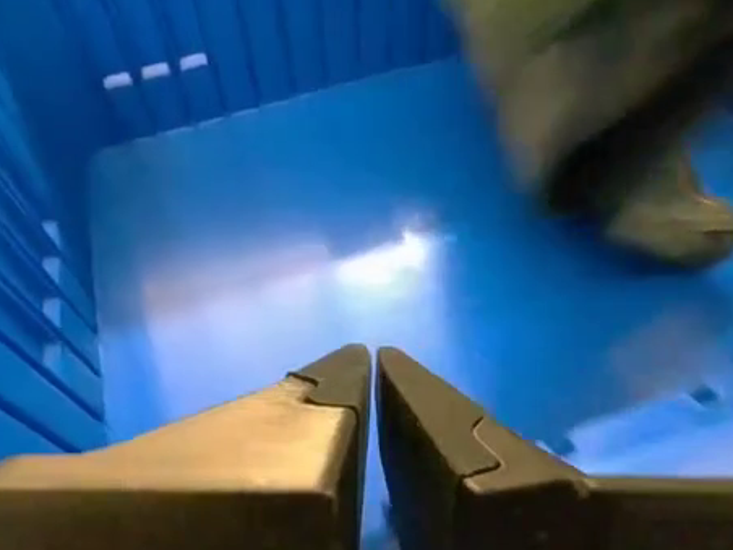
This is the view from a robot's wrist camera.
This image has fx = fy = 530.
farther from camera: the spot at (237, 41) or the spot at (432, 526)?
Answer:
The spot at (237, 41)
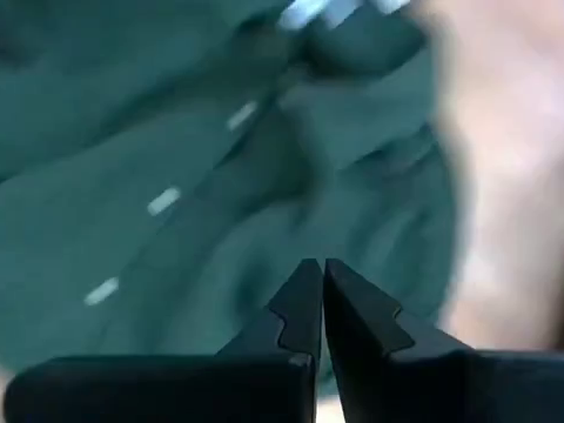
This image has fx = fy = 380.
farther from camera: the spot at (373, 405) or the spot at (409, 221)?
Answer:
The spot at (409, 221)
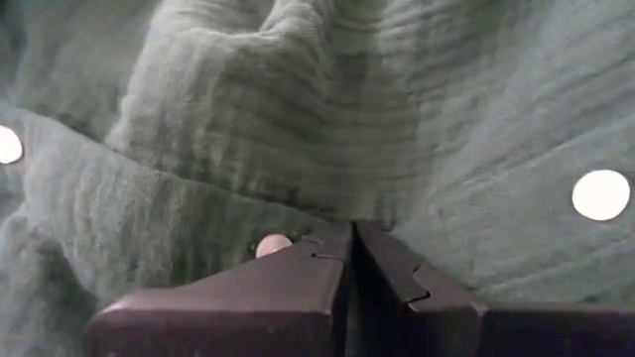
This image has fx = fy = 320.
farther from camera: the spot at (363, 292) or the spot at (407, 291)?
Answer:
The spot at (363, 292)
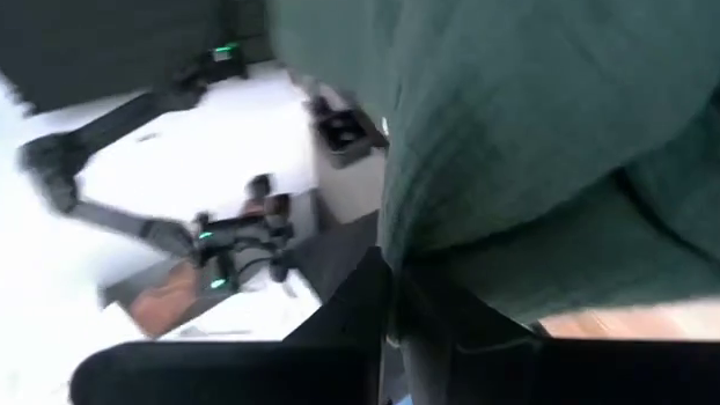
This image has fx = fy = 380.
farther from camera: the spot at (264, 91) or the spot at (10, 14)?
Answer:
The spot at (264, 91)
